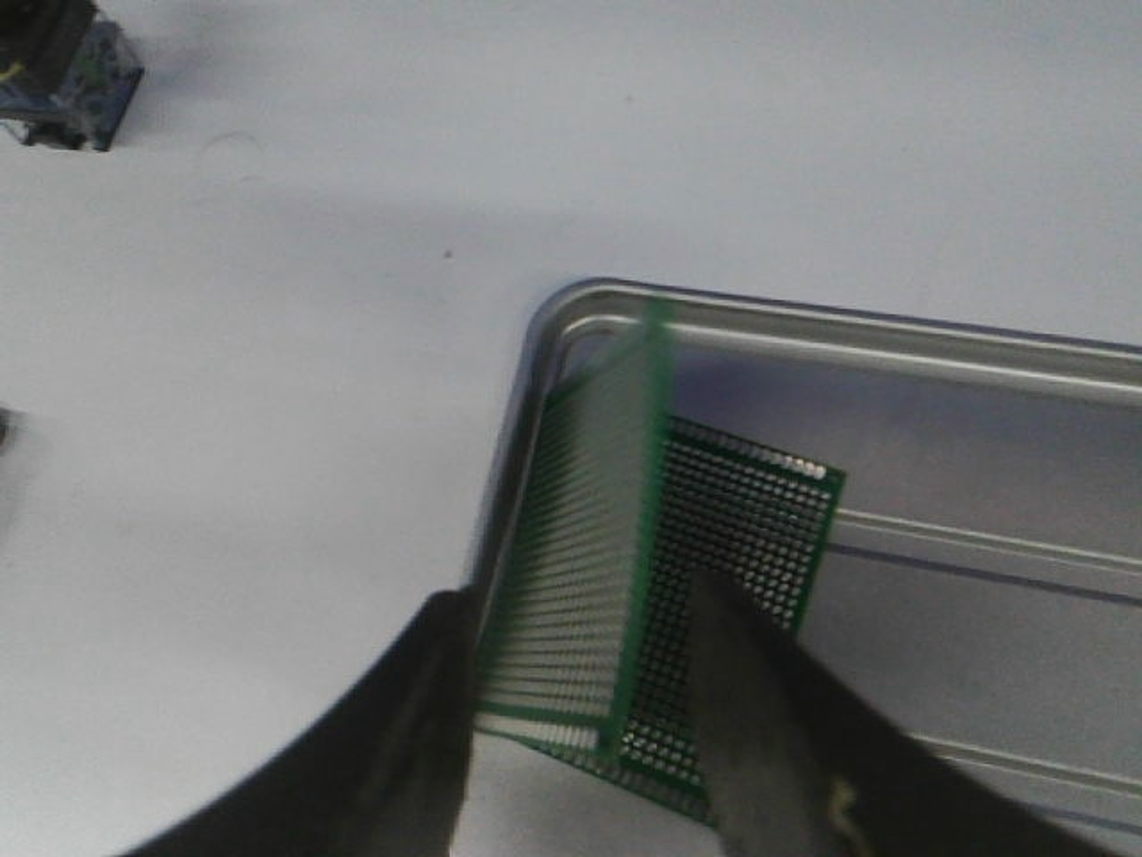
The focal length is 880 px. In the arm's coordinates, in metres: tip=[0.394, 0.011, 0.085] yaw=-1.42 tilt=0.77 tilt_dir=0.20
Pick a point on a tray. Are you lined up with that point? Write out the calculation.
Tray: pixel (976, 602)
Where the gripper would land if it went straight down: (605, 702)
Error right in the picture ≈ 0.079 m
Error up in the picture ≈ 0.018 m
Picture right, in the arm's axes = (cos(yaw), sin(yaw)) = (cos(-1.42), sin(-1.42)) = (0.150, -0.989)
Picture up, in the arm's axes = (-sin(yaw), cos(yaw)) = (0.989, 0.150)
Move = error right × picture right + error up × picture up = 0.079 × (0.150, -0.989) + 0.018 × (0.989, 0.150) = (0.030, -0.075) m
Target = tip + move = (0.394, 0.011) + (0.030, -0.075) = (0.424, -0.064) m
Length of the move = √(0.030² + (-0.075)²) = 0.081 m
Lined up (within 0.02 m)? 0.081 ≥ 0.02, so no
